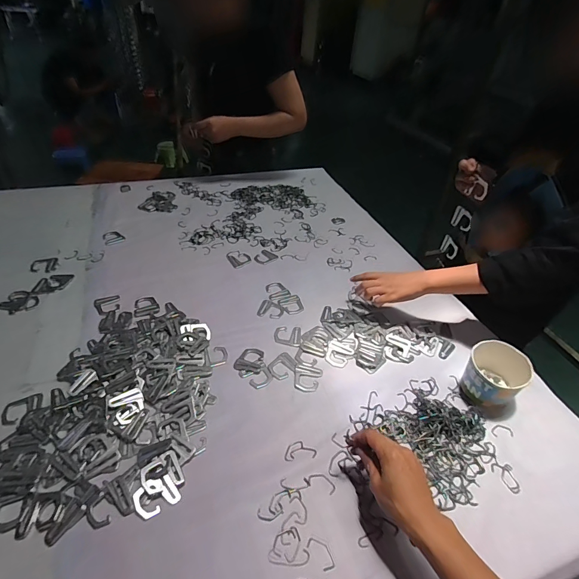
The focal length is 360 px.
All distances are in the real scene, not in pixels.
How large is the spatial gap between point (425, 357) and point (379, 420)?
7.10 inches

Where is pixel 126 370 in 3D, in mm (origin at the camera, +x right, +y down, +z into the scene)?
(-267, 133, 596)

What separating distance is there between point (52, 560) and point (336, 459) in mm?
361

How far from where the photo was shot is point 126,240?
0.922m

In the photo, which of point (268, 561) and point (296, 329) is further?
point (296, 329)

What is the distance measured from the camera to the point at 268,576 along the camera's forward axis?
0.416m

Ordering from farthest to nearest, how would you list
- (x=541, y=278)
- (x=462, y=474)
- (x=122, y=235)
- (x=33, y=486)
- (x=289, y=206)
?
(x=289, y=206) → (x=122, y=235) → (x=541, y=278) → (x=462, y=474) → (x=33, y=486)

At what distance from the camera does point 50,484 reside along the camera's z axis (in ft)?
1.547

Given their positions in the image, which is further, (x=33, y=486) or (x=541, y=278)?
(x=541, y=278)

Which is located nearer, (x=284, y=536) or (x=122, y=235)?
(x=284, y=536)

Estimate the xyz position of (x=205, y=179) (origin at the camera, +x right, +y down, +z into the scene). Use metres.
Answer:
(-0.290, -0.377, 1.251)

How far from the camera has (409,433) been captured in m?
0.560

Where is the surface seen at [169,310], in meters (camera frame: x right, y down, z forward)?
(-0.242, 0.043, 0.736)

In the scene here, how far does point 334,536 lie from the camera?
0.452m

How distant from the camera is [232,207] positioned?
109.9 cm

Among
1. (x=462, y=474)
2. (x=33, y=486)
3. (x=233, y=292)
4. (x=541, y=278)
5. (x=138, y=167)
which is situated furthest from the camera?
(x=138, y=167)

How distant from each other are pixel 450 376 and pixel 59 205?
43.33 inches

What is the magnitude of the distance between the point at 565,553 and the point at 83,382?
724mm

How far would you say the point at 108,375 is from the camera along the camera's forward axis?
1.924 feet

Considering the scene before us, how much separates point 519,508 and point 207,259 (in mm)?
743

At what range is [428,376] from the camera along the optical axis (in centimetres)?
65.5

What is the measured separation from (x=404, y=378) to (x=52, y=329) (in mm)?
655

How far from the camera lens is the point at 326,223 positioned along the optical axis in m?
1.065
